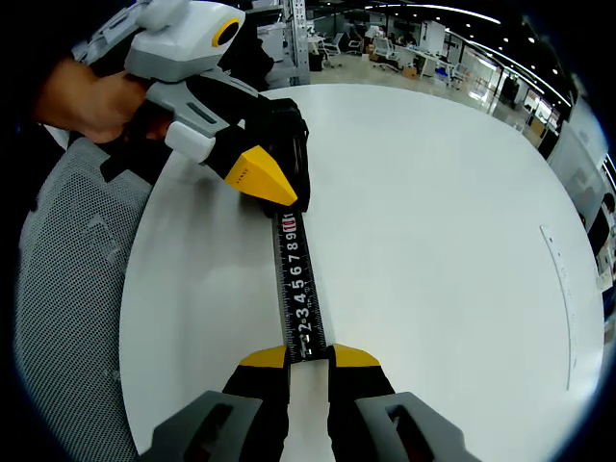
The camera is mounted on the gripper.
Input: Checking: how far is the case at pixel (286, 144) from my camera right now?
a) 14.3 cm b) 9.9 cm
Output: a
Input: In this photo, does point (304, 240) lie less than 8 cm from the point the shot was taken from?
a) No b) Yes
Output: a
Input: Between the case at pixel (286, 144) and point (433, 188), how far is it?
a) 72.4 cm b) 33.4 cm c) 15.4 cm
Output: c
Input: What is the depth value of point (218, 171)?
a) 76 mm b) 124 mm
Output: b
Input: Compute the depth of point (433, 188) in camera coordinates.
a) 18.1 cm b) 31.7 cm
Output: a
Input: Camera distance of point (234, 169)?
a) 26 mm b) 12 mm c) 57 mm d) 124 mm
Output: d
